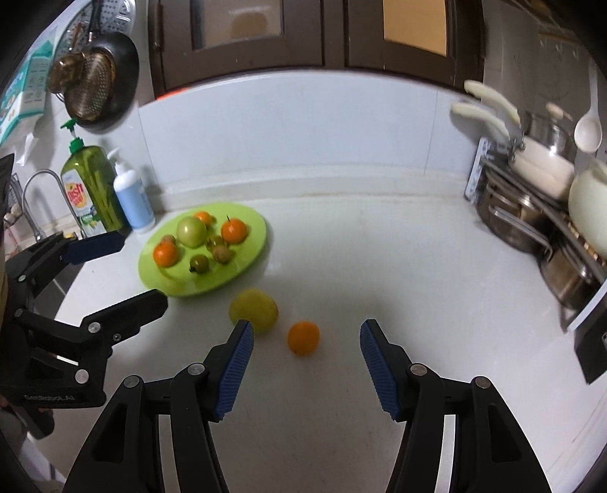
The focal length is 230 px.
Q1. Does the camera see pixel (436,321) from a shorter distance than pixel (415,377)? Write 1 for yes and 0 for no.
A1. 0

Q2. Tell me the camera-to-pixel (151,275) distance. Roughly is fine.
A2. 29 cm

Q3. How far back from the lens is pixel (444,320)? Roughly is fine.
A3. 25 cm

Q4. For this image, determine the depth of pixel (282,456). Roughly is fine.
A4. 15 cm

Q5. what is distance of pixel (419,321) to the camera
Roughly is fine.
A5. 25 cm

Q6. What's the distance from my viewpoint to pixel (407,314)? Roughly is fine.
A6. 26 cm

